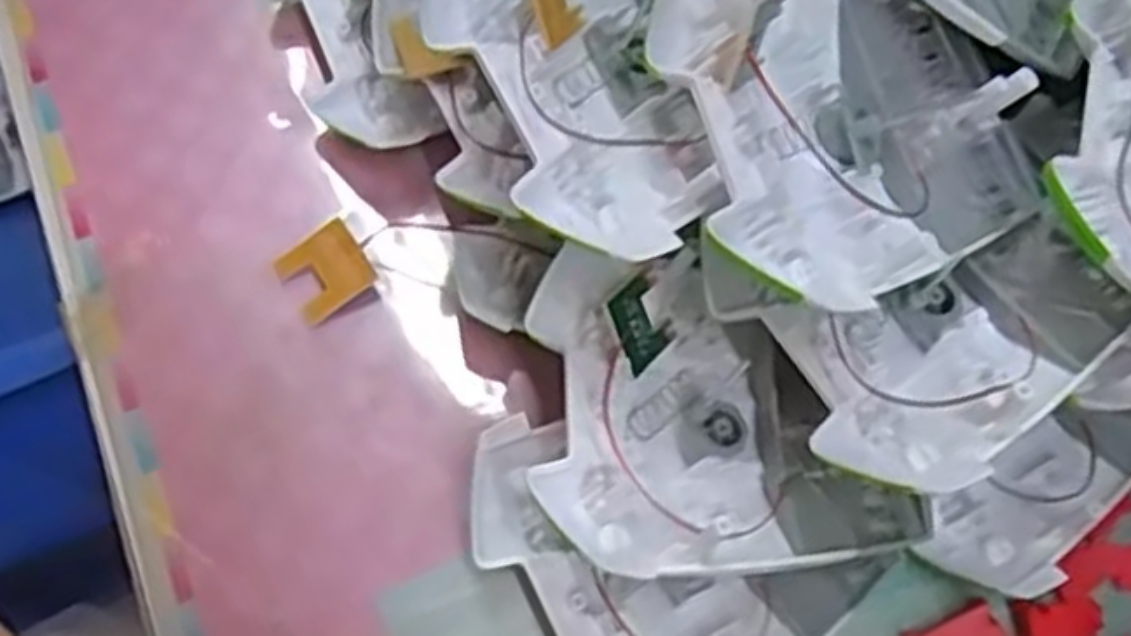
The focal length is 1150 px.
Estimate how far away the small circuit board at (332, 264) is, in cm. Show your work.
Edge pixels: (279, 279), (352, 231)
Actual size ≈ 2.7 cm
Size in the image = sqrt((352 - 279)^2 + (279 - 231)^2) = 87 px
Depth = focal length * actual size / size in the image = 1150 * 2.7 / 87 = 35.7 cm
